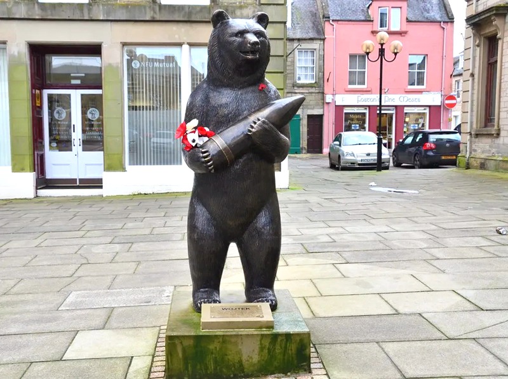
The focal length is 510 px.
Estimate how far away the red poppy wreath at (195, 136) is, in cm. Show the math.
Endpoints: (183, 149), (209, 129)
Real size ≈ 19.4 cm
Size in pixels = √((209 - 183)² + (149 - 129)²) = 33 px
Depth = focal length · real size / size in pixels = 510 · 19.4 / 33 = 299.8 cm
